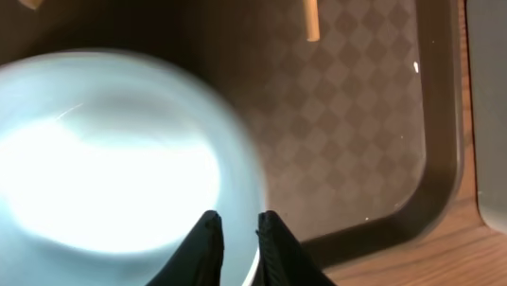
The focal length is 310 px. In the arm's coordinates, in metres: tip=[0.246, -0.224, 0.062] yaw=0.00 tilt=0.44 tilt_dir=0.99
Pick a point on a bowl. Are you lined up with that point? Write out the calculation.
Bowl: at (94, 165)
Spot straight below the gripper: (205, 176)
Gap right in the picture: about -0.050 m
Gap up in the picture: about 0.007 m
Picture right, in the arm's axes = (cos(yaw), sin(yaw)) = (cos(0.00), sin(0.00)) = (1.000, 0.000)
Picture up, in the arm's axes = (-sin(yaw), cos(yaw)) = (0.000, 1.000)
Move = gap right * picture right + gap up * picture up = -0.050 * (1.000, 0.000) + 0.007 * (0.000, 1.000) = (-0.050, 0.007) m
Target = tip + move = (0.246, -0.224) + (-0.050, 0.007) = (0.196, -0.217) m
Distance to move = sqrt((-0.050)^2 + 0.007^2) = 0.050 m
Lined up (within 0.02 m)? 0.050 >= 0.02, so no
